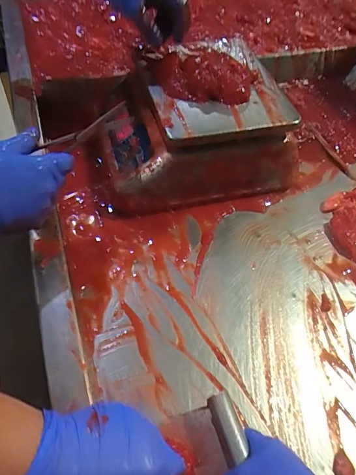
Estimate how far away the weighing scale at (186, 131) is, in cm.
54.1
